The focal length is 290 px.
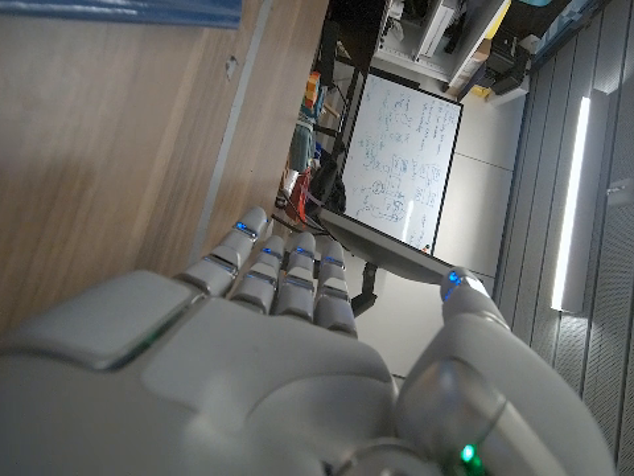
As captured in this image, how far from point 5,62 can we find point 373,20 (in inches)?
32.48

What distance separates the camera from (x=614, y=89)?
1545mm

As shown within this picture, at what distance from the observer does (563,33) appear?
2.003 meters

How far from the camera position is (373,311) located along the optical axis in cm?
221.1

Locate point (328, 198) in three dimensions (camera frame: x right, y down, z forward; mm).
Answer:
(76, -212, 1739)

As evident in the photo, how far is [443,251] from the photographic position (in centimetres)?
224.2

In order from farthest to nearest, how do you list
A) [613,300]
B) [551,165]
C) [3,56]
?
[551,165] → [613,300] → [3,56]

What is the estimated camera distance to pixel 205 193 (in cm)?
25.4

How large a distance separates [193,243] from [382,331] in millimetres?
2144

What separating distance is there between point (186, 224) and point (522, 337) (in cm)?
223.9

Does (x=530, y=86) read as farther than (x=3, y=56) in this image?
Yes

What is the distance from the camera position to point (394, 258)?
0.607 metres

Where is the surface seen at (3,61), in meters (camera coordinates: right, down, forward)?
(-0.093, -0.049, 0.101)

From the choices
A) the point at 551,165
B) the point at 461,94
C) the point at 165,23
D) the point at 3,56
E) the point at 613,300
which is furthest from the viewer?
the point at 461,94

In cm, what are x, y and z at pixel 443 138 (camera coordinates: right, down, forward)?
(95.4, -69.2, 211.3)

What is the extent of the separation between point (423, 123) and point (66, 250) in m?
2.325

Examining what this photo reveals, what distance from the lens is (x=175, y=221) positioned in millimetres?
218

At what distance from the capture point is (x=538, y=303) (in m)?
1.733

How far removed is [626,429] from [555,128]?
5.823 feet

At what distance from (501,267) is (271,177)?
234.5cm

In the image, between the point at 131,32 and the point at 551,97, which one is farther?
the point at 551,97

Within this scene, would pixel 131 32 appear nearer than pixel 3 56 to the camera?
No

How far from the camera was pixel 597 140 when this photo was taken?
1535mm
